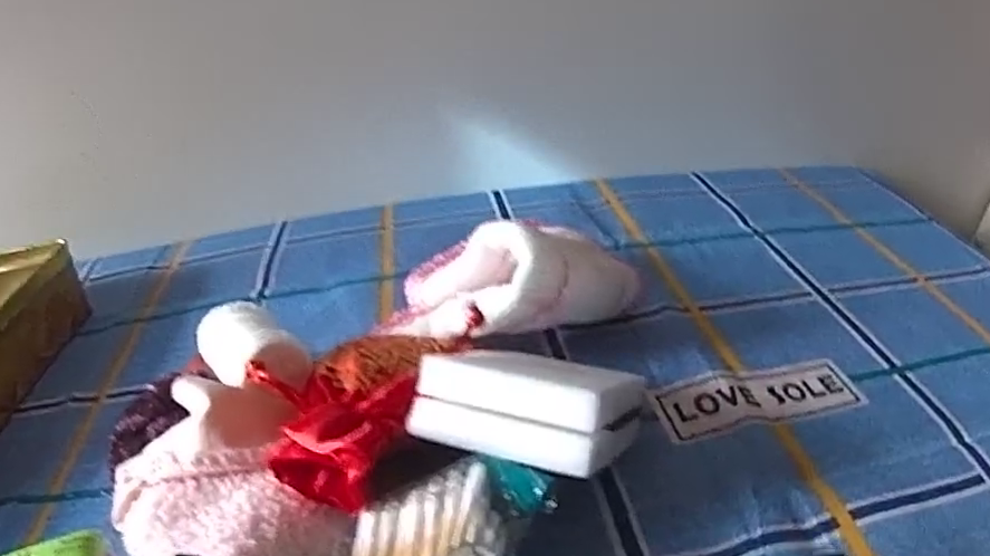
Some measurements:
Question: Using the white sponge block @ x=528, y=413 as the anchor, which vertical direction in the image is the blue checked cloth @ x=919, y=497? Pick up or down.
[a] down [b] up
Answer: [a] down

Question: Given that the white sponge block @ x=528, y=413 won't move, must the red tasselled pouch go left or right to reach it?
[a] left [b] right
Answer: [b] right

Question: On screen, must the white sponge block @ x=528, y=413 move down or up to reach the fluffy pink cloth @ x=215, y=497?
[a] up [b] down
Answer: [b] down

Question: With fingers that open to 0.03 m, is the pink-and-white sock narrow enough for the gripper to close around it?
[a] Yes [b] No
Answer: [b] No

Question: The fluffy pink cloth @ x=215, y=497 stays put; if you carried the blue checked cloth @ x=919, y=497 there, would you move it right or left across the image?
[a] right [b] left
Answer: [b] left

Question: Which way across the photo must the blue checked cloth @ x=919, y=497 be dragged so that it reaches the pink-and-white sock? Pick right or left.
[a] left [b] right
Answer: [a] left

